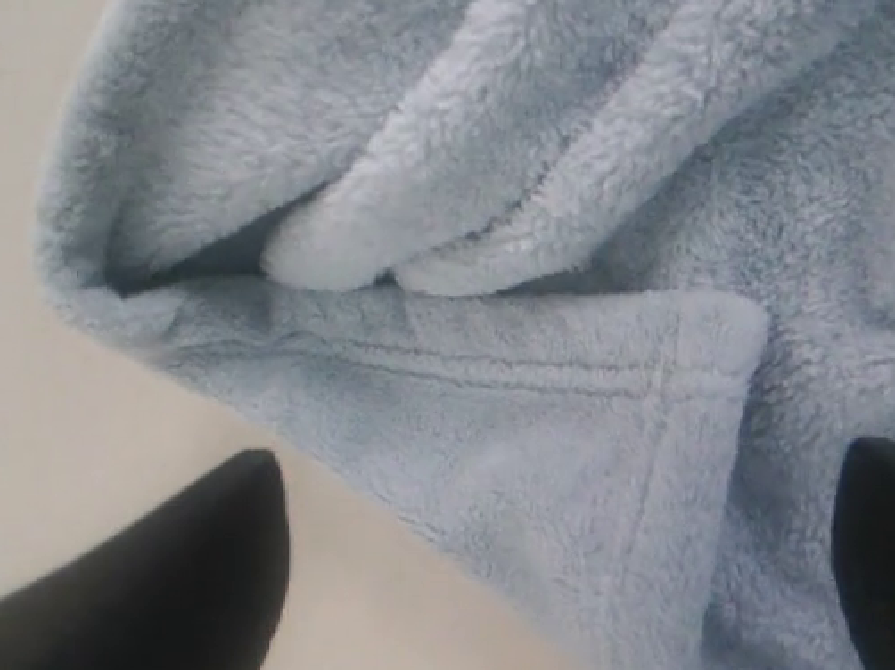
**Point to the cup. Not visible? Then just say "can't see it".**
can't see it

